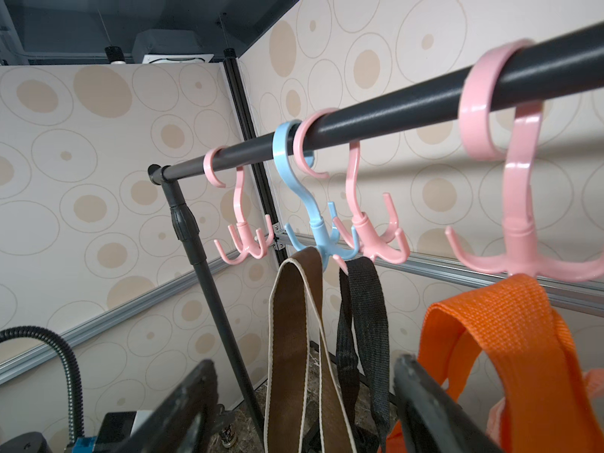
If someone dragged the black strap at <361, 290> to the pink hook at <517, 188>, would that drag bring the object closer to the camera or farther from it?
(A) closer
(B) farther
A
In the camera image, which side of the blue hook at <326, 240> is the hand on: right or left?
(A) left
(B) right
A
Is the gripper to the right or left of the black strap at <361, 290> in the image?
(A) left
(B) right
A
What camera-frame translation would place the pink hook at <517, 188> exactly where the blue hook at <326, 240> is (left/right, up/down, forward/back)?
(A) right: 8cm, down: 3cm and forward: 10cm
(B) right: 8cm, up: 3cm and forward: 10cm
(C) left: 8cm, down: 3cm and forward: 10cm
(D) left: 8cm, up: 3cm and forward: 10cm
C
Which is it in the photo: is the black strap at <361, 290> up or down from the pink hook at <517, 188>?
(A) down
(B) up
A
